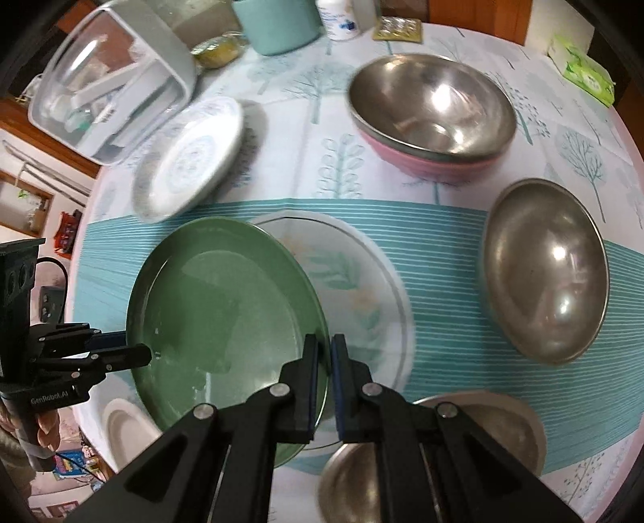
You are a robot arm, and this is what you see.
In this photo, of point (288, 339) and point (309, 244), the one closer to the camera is point (288, 339).
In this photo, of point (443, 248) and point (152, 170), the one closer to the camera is point (443, 248).
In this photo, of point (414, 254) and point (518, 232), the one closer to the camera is point (518, 232).
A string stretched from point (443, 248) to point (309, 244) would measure 10.2 cm.
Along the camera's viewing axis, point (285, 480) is 16.0 cm out.
